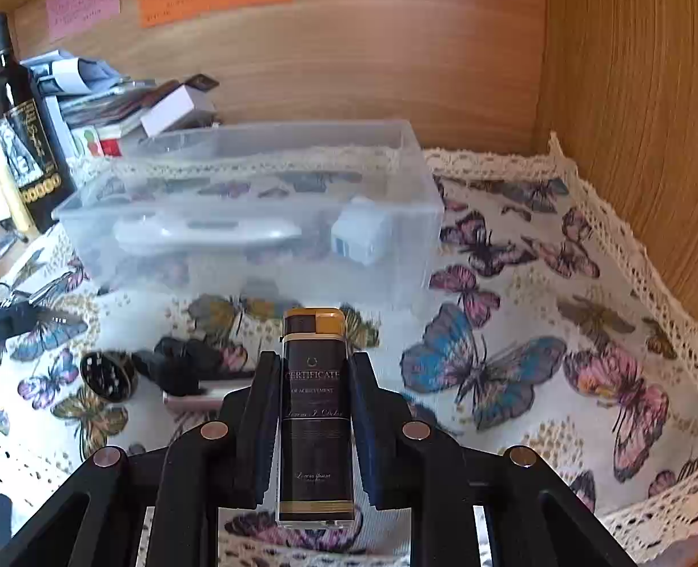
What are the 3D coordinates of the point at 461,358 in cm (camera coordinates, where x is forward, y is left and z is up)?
(18.9, -6.4, -4.2)

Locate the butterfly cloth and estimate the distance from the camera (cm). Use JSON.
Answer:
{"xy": [520, 312], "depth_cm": 20.8}

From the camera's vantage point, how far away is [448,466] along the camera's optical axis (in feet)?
0.222

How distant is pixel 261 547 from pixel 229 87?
0.467 m

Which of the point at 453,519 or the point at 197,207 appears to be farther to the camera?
the point at 197,207

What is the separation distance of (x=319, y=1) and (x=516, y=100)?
0.272m

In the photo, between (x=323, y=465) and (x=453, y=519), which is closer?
(x=453, y=519)

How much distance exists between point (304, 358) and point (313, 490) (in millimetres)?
45

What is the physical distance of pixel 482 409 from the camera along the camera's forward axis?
158 millimetres

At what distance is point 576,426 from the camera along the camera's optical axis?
139mm

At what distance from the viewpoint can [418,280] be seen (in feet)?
0.660

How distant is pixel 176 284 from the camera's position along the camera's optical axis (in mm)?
218

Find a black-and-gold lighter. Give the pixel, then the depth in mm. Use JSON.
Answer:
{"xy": [317, 414], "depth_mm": 103}

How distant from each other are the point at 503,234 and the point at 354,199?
0.139 meters

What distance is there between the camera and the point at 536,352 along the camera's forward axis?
6.74 inches

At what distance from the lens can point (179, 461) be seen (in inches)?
2.47

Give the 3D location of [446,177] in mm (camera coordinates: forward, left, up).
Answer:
(353, -105, 111)

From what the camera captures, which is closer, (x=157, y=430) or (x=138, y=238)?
(x=157, y=430)

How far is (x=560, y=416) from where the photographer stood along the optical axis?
141 millimetres
